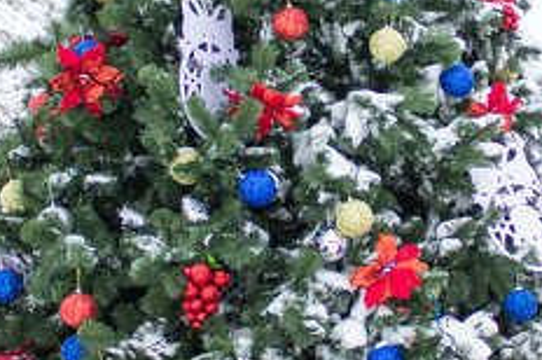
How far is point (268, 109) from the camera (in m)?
4.168
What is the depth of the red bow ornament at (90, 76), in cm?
443.8
